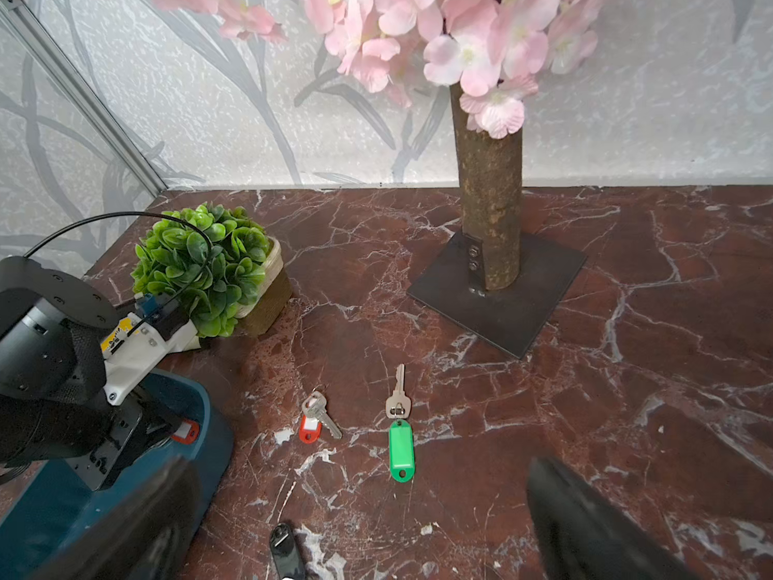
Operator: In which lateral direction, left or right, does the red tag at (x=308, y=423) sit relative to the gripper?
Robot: I'd say left.
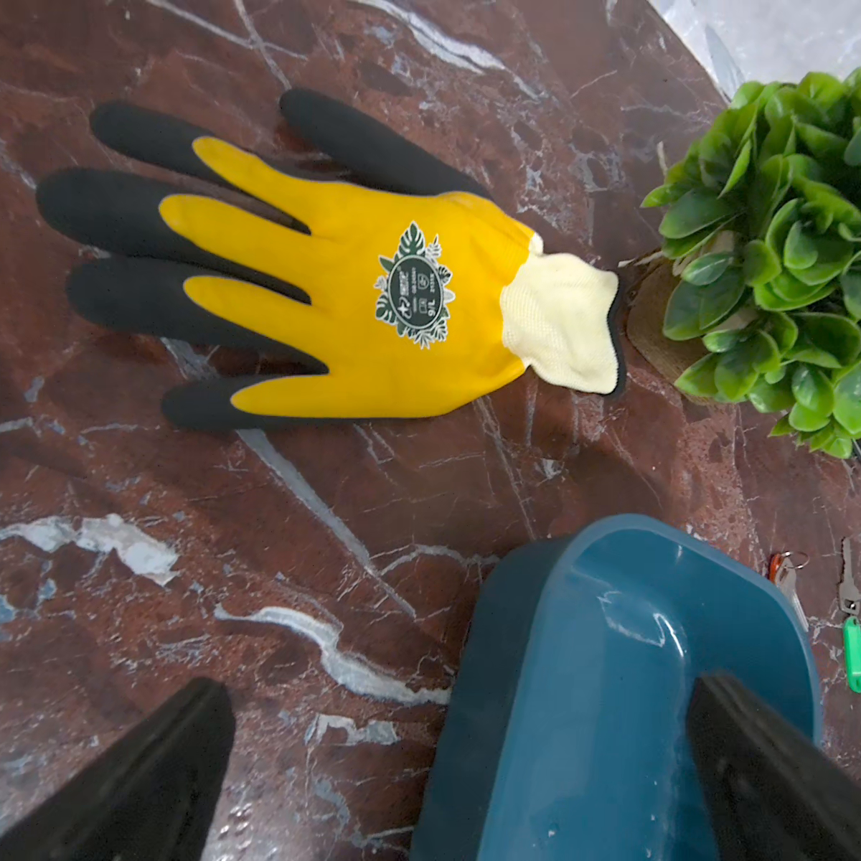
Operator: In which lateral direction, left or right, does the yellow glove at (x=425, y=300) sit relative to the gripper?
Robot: I'd say left.
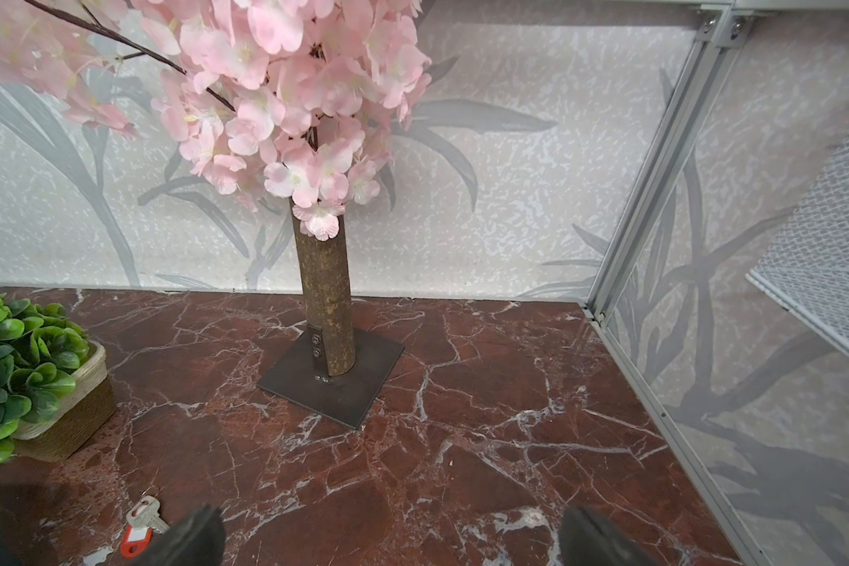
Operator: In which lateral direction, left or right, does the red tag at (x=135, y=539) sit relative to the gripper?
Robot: I'd say left.
